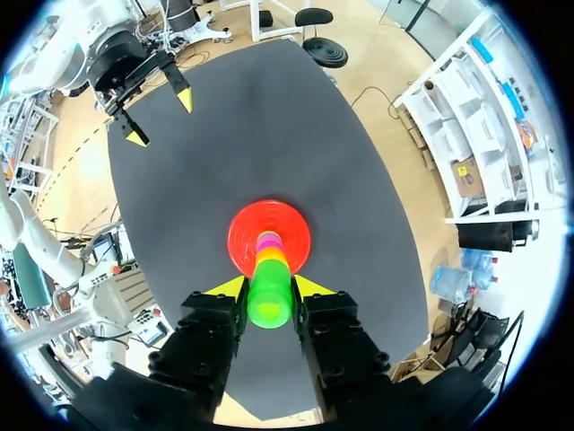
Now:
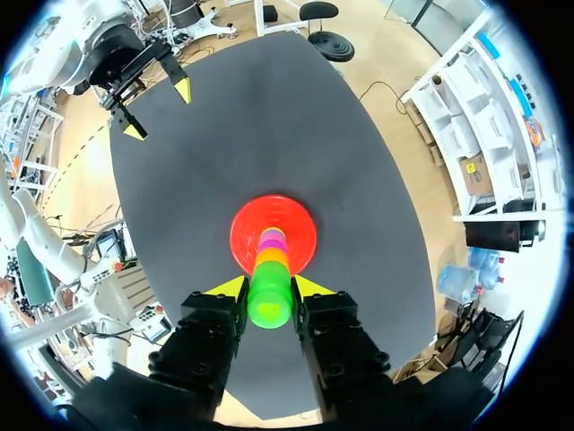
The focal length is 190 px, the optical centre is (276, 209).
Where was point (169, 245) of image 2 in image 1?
[168, 249]
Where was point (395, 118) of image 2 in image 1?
[386, 122]
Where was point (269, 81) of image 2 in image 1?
[265, 89]
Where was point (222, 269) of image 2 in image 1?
[219, 273]
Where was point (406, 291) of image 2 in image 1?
[399, 291]
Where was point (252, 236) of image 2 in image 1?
[249, 240]
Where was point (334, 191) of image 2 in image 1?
[327, 196]
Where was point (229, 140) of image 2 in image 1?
[226, 147]
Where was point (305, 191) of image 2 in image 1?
[299, 196]
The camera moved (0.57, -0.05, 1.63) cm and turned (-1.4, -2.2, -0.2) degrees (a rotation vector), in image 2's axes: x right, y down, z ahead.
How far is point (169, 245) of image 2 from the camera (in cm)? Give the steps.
Same point in image 1: (168, 249)
Lens distortion: too large to triangulate
Estimated depth ≈ 37.9 cm
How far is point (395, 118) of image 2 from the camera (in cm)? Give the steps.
Same point in image 1: (386, 122)
Lens distortion: too large to triangulate
Estimated depth ≈ 114.4 cm
